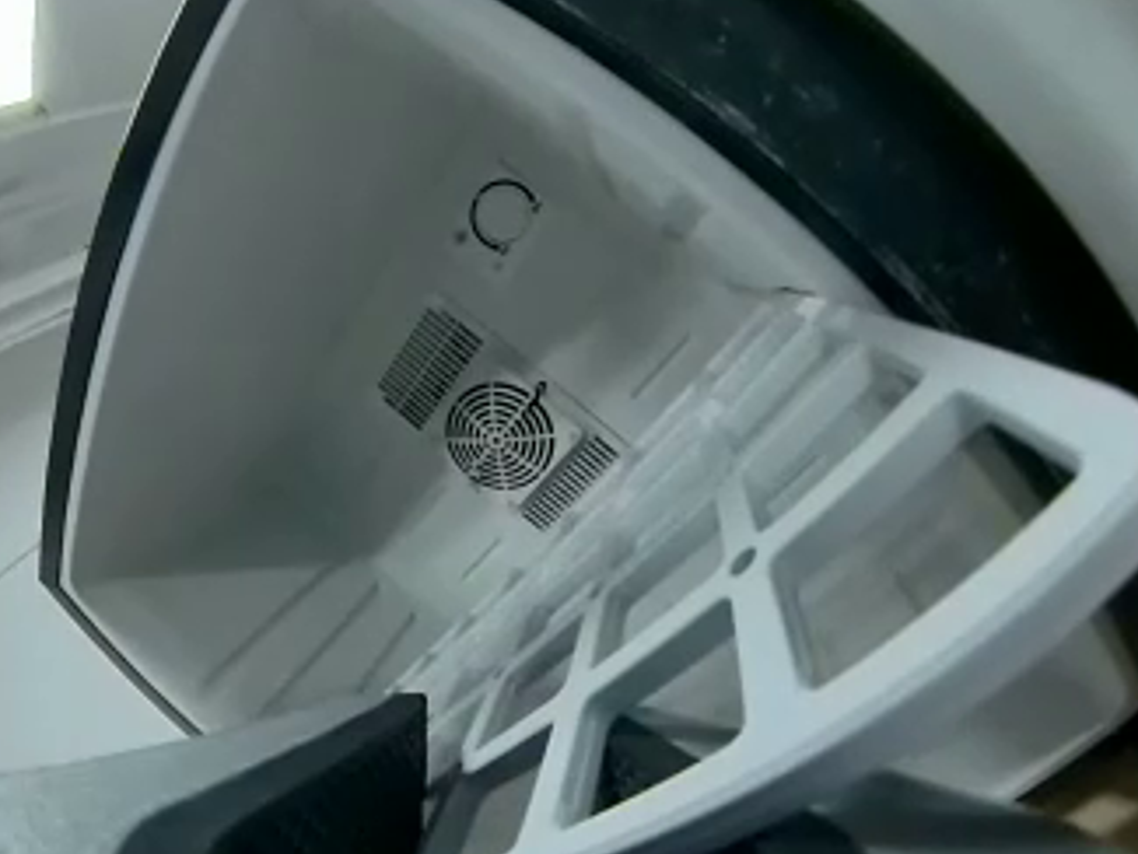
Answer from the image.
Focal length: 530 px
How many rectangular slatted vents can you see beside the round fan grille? There are two slatted vents, one on each side of the grille.
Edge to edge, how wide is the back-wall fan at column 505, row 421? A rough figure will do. 8cm
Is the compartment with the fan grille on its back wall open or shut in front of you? It is open.
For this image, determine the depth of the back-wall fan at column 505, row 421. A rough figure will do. 37cm
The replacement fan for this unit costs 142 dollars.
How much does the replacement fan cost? 142 dollars
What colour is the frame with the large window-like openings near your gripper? The frame is white.
